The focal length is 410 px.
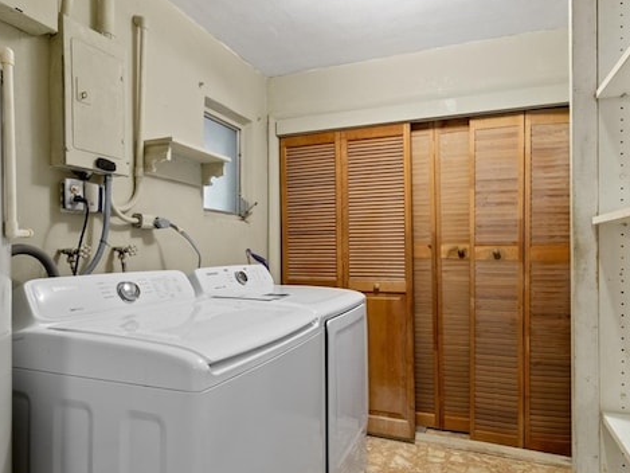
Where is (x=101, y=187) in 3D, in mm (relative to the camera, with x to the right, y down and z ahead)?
(-829, -187, 1620)

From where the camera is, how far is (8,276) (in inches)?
38.0

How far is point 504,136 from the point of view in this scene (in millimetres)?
2355

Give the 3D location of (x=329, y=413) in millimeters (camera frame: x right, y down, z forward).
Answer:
(56, 659, 1477)

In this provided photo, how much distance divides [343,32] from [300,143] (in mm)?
757

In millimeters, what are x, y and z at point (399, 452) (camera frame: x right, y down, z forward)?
(497, 1264, 2299)

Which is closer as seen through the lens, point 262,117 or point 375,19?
point 375,19

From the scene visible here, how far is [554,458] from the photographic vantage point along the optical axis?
2.15m

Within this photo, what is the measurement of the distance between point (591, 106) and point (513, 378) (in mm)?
1686

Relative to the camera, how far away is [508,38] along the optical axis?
2339 mm

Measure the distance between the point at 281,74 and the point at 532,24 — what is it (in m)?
1.55

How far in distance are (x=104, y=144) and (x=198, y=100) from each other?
29.7 inches

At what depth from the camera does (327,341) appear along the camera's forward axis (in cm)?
147

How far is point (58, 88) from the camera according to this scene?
147cm

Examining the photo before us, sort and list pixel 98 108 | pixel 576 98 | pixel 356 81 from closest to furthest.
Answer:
pixel 576 98, pixel 98 108, pixel 356 81

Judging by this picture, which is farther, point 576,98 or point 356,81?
point 356,81

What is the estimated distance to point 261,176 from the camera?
9.31 feet

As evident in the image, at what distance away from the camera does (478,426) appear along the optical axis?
234cm

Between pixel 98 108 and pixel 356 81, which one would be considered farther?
pixel 356 81

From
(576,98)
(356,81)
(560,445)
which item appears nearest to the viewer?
(576,98)

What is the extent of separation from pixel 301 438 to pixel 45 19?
5.24 feet

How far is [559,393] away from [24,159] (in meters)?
2.71

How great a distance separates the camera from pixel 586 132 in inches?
45.5
